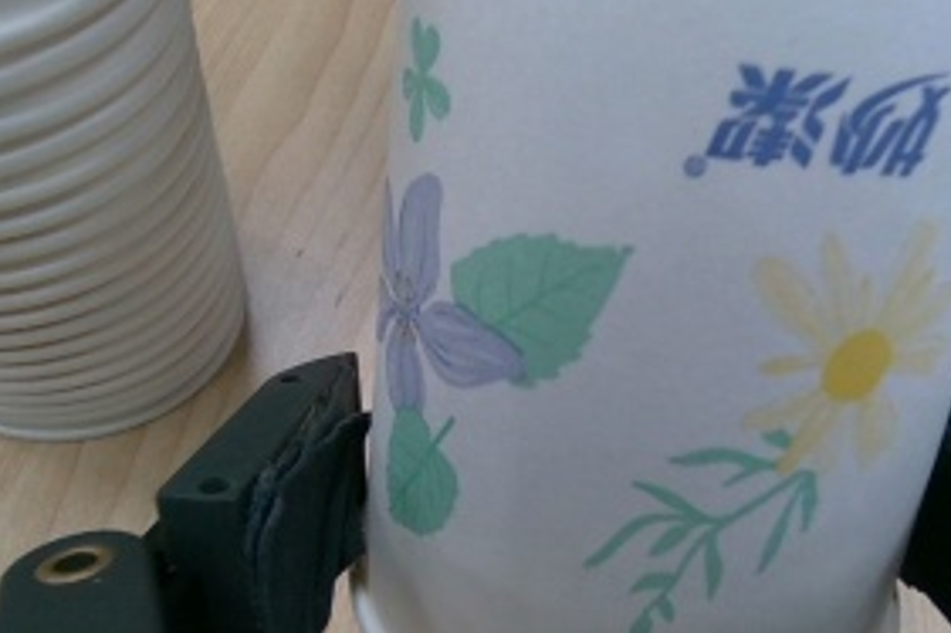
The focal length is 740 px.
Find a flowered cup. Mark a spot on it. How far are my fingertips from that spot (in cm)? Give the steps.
Where the fingertips would meet: pixel (604, 441), depth ≈ 11.4 cm
Flowered cup: pixel (702, 170), depth ≈ 5.3 cm
Ahead = object depth − fingertip depth = 5.3 − 11.4 = -6.1 cm
Right of the fingertips ≈ 0.2 cm
Down from the fingertips ≈ -2.3 cm
Distance = √(ahead² + right² + down²) = √((-6.1)² + 0.2² + (-2.3)²) = 6.5 cm
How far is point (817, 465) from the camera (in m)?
0.06
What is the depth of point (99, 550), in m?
0.07
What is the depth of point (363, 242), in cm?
19.8
